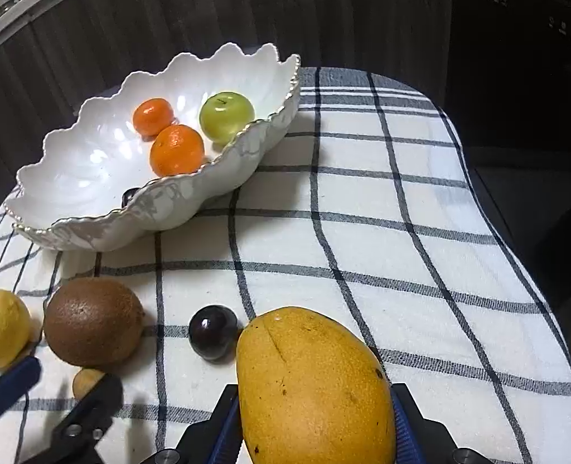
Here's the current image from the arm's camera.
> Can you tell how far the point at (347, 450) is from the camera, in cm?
Somewhere near 7.4 cm.
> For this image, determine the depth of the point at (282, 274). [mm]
Estimated at 205 mm.
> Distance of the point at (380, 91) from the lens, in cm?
The point at (380, 91) sits about 35.7 cm away.
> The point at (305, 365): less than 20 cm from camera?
Yes
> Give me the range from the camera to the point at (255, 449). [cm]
That's 8.4 cm.
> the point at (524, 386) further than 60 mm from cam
Yes
